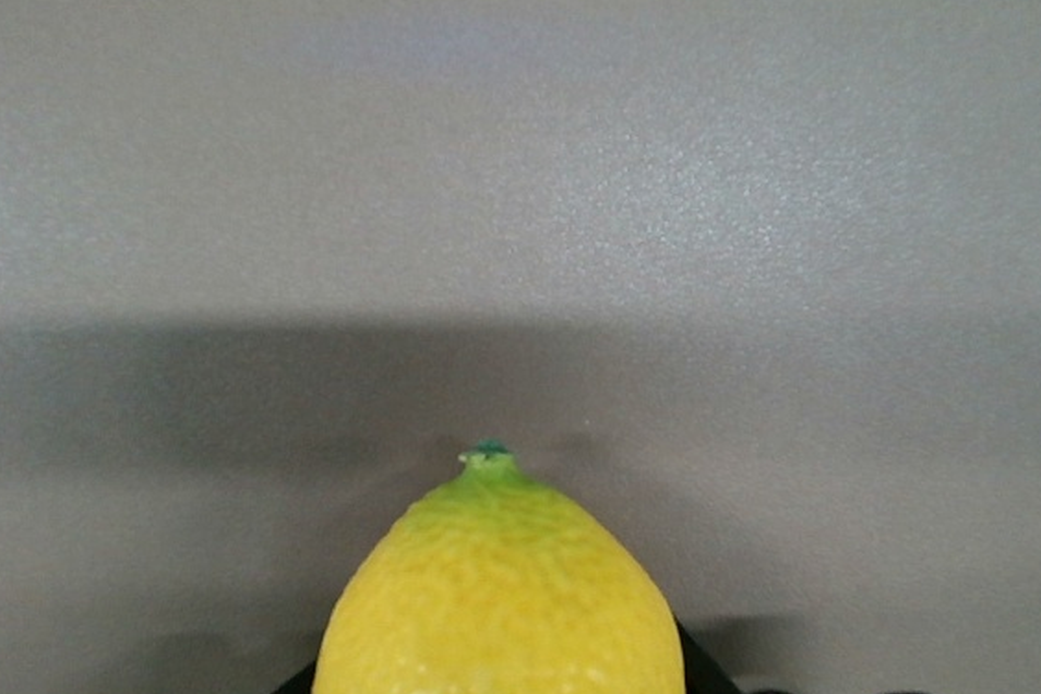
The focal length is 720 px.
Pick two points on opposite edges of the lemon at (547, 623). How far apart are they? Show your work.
Actual span ≈ 4.9 cm
Opposite edges: (329, 623), (674, 623)
Span in the image = 674 - 329 = 345 px
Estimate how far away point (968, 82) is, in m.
0.136
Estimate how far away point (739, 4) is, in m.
0.133
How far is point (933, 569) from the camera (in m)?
0.144
